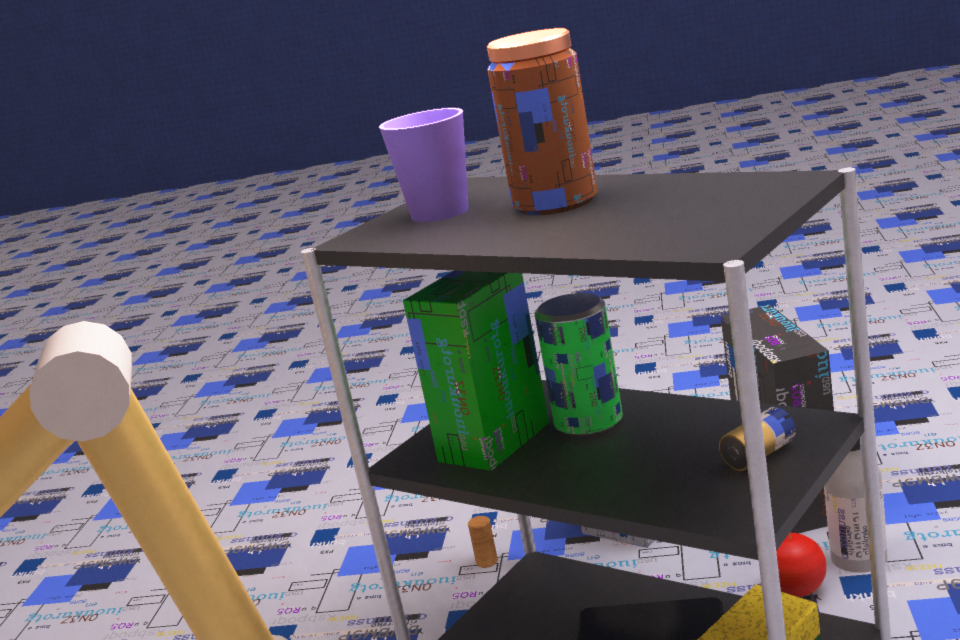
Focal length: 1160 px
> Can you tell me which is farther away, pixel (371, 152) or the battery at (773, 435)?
Pixel (371, 152)
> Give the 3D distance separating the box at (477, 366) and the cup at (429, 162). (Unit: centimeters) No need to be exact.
~18 cm
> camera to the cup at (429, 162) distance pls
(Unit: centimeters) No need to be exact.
~101 cm
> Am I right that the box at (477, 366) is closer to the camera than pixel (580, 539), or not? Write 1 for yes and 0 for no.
1
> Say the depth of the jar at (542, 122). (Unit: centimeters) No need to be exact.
~96 cm
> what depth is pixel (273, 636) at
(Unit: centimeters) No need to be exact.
~105 cm
